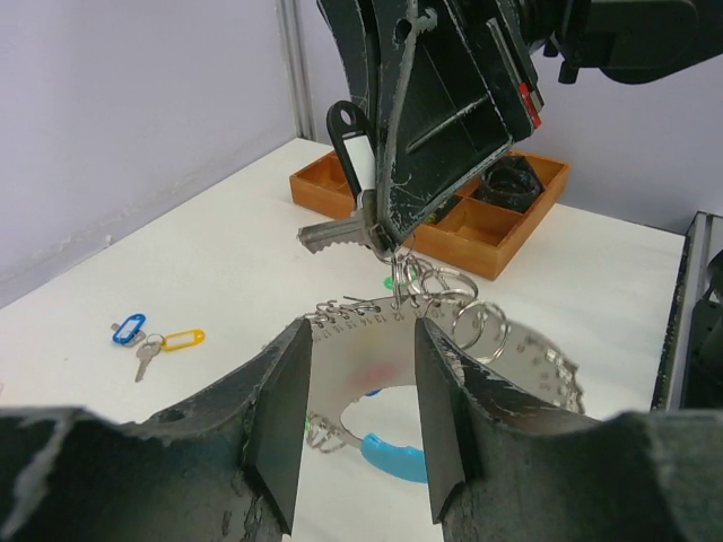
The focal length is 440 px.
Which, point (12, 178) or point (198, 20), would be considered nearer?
point (12, 178)

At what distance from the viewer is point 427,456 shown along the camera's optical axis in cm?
11.5

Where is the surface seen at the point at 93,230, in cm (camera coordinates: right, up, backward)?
(-40.8, 5.8, -64.8)

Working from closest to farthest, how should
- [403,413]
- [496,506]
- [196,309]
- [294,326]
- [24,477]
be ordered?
[24,477], [496,506], [294,326], [403,413], [196,309]

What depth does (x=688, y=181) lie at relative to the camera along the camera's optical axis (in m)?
0.625

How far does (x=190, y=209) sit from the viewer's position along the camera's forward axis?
714 millimetres

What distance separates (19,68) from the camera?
1.688 feet

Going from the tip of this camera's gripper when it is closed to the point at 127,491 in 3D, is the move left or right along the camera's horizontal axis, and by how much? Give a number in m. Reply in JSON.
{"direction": "left", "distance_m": 0.020}

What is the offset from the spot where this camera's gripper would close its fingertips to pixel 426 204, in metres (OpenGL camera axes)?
(0.025, 0.044, -0.019)

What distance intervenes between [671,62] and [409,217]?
17.4cm

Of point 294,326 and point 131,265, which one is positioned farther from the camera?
point 131,265

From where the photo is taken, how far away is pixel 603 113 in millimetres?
633

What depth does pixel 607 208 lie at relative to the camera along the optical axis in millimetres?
708

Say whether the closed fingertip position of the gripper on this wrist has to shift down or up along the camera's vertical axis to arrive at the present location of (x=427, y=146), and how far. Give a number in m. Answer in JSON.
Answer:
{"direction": "up", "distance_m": 0.069}

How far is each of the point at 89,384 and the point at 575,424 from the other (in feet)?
1.702

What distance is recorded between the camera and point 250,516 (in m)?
0.072

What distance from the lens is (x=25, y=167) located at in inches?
21.66

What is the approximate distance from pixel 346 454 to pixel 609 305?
34.6cm

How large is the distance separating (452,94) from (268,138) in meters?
0.759

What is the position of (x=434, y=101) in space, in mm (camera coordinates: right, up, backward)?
(27, 71, -183)

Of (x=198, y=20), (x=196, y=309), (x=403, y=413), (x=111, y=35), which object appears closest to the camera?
(x=403, y=413)

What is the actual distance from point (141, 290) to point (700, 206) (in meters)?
0.791

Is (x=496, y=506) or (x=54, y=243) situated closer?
(x=496, y=506)

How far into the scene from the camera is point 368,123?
0.167 m

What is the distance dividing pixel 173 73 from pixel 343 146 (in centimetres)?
65.1

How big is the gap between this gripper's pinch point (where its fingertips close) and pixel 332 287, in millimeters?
410

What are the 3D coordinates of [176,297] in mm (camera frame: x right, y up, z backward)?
(-242, -34, -555)
